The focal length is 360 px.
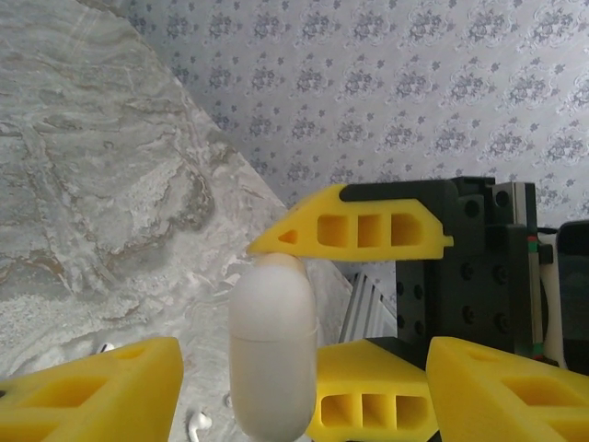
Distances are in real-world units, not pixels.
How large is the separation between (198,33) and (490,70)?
19.43 inches

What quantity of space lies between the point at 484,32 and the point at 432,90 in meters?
0.104

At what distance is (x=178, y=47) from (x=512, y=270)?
70.7 cm

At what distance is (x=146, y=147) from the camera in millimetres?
482

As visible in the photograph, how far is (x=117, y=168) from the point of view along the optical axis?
42.9cm

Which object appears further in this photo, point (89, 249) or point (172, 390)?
point (89, 249)

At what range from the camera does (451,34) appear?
0.543 metres

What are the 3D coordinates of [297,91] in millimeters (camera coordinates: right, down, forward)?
(9, -230, 640)

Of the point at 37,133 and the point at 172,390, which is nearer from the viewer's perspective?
the point at 172,390

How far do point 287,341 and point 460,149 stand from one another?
2.013 feet

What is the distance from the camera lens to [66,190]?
14.50 inches

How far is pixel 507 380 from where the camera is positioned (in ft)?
0.234

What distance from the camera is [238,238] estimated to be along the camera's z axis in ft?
1.743

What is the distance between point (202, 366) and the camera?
385mm

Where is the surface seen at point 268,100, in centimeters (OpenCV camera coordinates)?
(-4.5, -22.1, 66.2)

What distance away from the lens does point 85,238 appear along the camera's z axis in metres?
0.358

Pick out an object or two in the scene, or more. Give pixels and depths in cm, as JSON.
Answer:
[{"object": "case", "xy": [272, 354], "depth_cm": 9.1}]

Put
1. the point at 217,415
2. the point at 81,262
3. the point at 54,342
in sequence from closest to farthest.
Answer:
the point at 54,342 < the point at 81,262 < the point at 217,415
